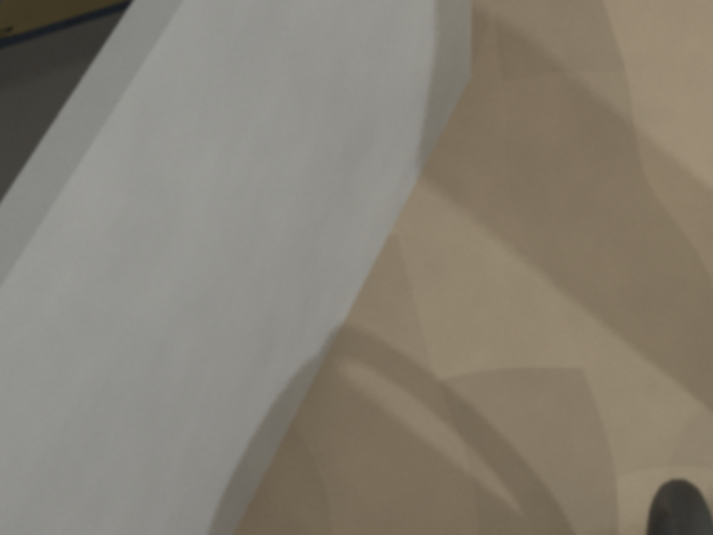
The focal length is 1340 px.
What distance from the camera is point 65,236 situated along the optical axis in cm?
26.0

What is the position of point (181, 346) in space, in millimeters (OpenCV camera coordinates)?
(-44, 20, 339)

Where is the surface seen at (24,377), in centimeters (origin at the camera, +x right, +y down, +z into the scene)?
(-6.6, 2.2, 26.6)

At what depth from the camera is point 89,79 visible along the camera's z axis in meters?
0.26

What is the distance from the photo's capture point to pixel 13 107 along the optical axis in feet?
1.73

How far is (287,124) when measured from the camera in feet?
1.16

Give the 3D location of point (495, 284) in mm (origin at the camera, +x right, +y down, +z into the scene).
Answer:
(50, 6, 481)

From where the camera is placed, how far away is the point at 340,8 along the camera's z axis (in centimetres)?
35.8

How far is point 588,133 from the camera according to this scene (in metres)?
0.51

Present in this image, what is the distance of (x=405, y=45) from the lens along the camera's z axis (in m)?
0.42

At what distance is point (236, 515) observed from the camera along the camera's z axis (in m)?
0.44

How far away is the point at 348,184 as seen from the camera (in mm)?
423
